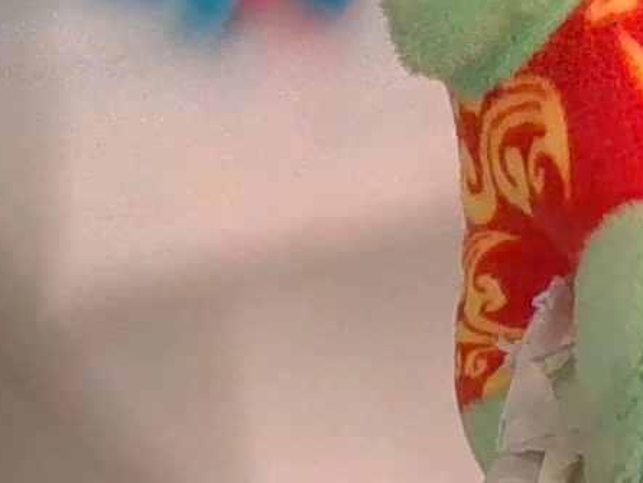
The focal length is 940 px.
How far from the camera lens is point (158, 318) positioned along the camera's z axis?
0.45m

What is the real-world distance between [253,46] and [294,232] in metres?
0.12

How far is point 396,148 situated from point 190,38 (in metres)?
0.13

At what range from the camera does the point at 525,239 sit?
5.09 inches

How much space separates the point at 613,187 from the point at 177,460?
0.48 m

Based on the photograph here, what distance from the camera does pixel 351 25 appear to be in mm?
513

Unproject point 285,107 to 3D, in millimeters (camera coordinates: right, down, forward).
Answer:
(-15, -64, 484)

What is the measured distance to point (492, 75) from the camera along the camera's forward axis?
125 mm

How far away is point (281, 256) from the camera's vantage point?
43.4 cm

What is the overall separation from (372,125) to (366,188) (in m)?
0.04

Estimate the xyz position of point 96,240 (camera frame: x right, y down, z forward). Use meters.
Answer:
(-0.095, 0.001, 0.448)

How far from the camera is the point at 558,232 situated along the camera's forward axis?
0.12 m

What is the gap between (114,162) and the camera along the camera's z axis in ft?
1.55

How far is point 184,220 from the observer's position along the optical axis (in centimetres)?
45.1

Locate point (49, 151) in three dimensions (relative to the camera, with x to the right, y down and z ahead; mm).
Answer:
(-115, -38, 459)

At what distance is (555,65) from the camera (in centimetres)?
11.7
